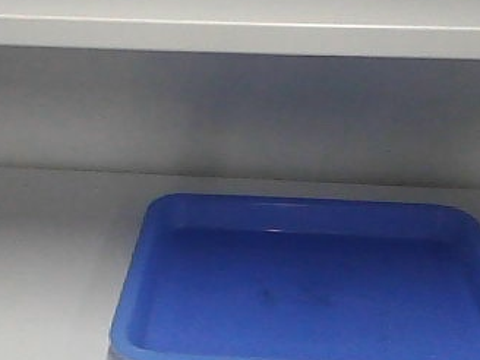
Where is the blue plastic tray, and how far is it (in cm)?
(350, 289), 66.1 cm
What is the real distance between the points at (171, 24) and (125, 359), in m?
0.276
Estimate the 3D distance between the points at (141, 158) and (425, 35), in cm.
50.9
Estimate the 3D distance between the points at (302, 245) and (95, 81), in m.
0.319
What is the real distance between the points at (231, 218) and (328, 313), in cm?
17.2
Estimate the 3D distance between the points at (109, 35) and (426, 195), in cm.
50.9
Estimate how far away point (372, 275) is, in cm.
67.8
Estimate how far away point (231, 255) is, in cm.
71.2
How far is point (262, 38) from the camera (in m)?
0.444
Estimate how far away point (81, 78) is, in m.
0.852
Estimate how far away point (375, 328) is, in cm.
61.1
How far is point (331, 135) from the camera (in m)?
0.855
